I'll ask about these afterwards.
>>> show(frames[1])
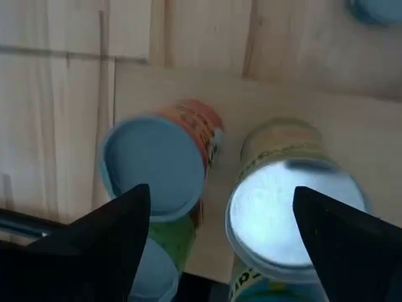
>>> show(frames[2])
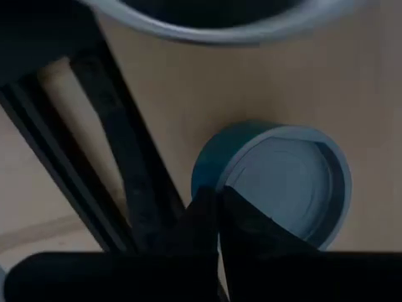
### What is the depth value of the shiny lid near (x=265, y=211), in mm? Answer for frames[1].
Roughly 136 millimeters.

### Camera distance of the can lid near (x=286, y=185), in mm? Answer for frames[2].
Depth: 138 millimeters.

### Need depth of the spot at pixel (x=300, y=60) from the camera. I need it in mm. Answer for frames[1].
241 millimeters from the camera.

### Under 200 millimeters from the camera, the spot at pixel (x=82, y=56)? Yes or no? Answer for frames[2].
Yes.

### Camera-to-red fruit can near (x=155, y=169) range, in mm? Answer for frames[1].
The camera is 161 millimeters from the red fruit can near (x=155, y=169).

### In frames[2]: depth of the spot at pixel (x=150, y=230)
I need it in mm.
159 millimeters, roughly.

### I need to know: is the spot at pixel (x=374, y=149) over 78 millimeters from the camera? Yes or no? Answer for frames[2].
Yes.

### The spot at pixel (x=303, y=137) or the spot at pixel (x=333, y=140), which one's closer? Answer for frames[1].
The spot at pixel (x=303, y=137) is closest.

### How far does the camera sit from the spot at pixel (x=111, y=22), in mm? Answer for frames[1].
Looks like 269 millimeters.

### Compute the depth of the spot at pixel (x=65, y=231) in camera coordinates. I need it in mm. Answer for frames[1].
Its depth is about 67 millimeters.

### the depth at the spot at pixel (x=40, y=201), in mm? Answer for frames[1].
Estimated at 356 millimeters.

